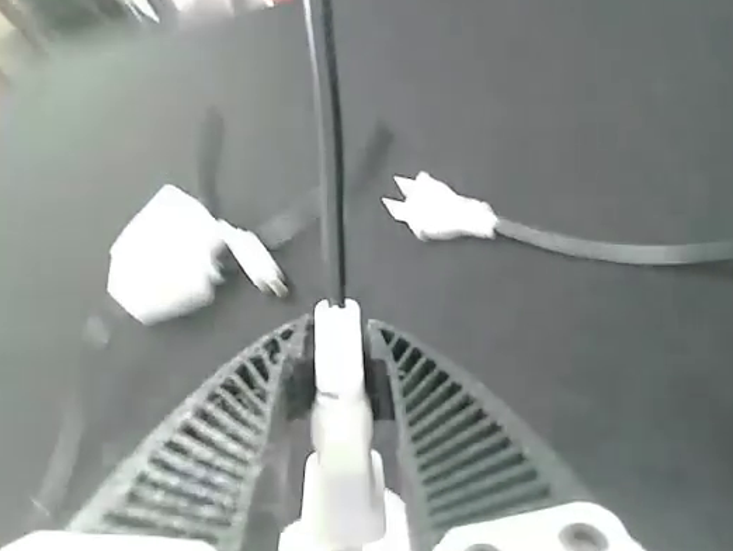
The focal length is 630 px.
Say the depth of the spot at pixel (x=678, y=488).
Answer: 20.2 cm
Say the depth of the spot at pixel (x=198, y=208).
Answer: 38.5 cm
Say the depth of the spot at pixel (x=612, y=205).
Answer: 27.0 cm
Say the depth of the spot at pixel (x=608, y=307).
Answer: 24.4 cm
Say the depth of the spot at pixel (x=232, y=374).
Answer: 11.2 cm
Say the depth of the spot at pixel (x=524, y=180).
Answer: 30.2 cm
